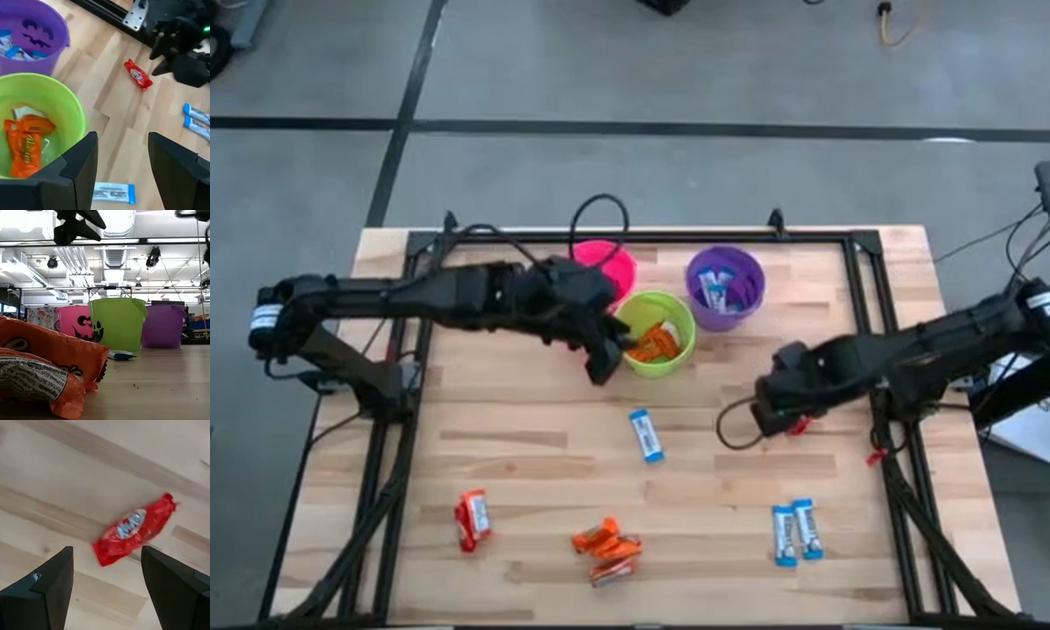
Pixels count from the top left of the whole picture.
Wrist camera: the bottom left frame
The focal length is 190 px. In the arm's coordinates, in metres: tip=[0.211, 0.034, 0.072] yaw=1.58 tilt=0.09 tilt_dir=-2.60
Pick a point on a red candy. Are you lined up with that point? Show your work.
Red candy: pixel (133, 531)
Spot straight below the gripper: (109, 518)
Gap right in the image ≈ 0.023 m
Gap up in the image ≈ -0.006 m
Image right, in the arm's axes = (cos(yaw), sin(yaw)) = (cos(1.58), sin(1.58)) = (-0.009, 1.000)
Image up, in the arm's axes = (-sin(yaw), cos(yaw)) = (-1.000, -0.009)
Move = gap right × image right + gap up × image up = 0.023 × (-0.009, 1.000) + (-0.006) × (-1.000, -0.009) = (0.006, 0.023) m
Target = tip + move = (0.211, 0.034) + (0.006, 0.023) = (0.217, 0.057) m
Length of the move = √(0.006² + 0.023²) = 0.024 m
Lined up (within 0.02 m)? 0.024 ≥ 0.02, so no
